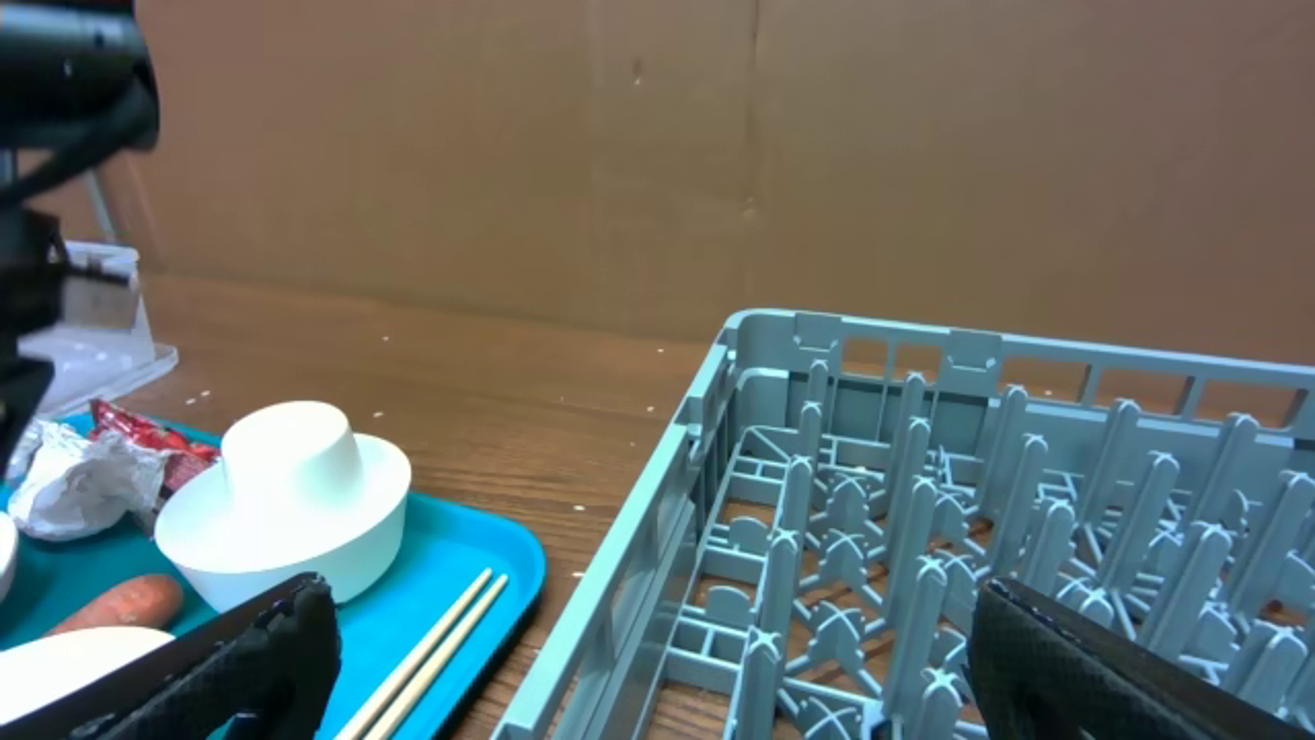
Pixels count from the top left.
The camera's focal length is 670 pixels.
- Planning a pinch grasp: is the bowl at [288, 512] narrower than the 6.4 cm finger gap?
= No
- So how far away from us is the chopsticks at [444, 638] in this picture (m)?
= 0.319
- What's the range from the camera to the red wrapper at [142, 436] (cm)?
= 42.2
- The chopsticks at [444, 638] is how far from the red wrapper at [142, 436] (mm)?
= 262
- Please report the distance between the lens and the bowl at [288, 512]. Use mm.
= 319
